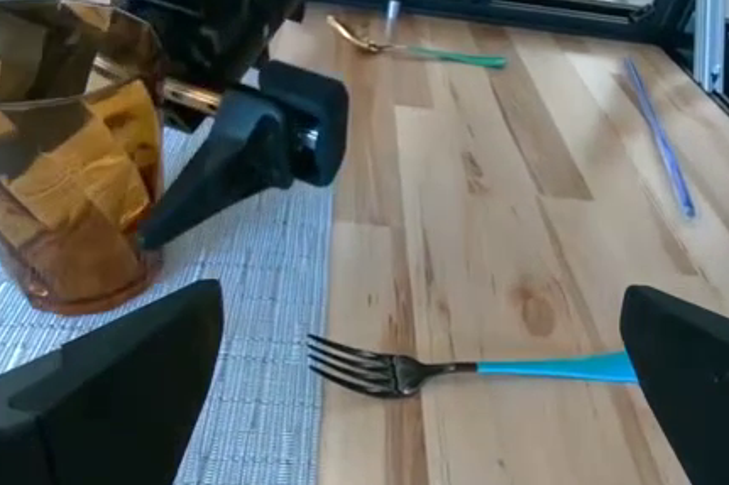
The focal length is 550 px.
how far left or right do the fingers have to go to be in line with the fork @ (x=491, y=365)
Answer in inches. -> Right: 1.5 in
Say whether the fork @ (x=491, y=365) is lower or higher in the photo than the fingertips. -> Lower
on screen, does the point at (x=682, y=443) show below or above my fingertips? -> Below
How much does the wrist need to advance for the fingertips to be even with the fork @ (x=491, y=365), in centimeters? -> About 11.8 cm
